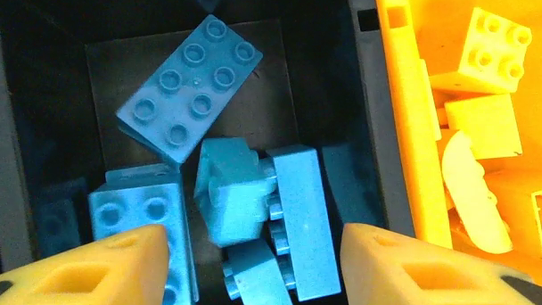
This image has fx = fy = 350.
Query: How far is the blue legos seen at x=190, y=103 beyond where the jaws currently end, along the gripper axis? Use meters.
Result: About 0.062 meters
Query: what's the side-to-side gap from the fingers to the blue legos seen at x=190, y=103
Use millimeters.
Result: 26 millimeters left
